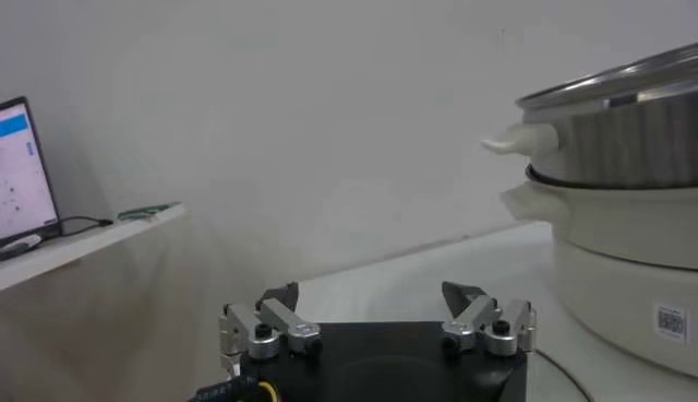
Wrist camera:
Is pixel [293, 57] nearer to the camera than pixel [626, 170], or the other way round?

pixel [626, 170]

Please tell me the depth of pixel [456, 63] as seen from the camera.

58.7 cm

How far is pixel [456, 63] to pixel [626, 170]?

40.7 cm

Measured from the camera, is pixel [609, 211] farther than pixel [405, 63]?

no

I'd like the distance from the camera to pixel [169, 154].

68.5 cm

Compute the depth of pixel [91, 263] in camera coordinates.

76.1 cm

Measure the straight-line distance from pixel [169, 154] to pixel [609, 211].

69.5 cm

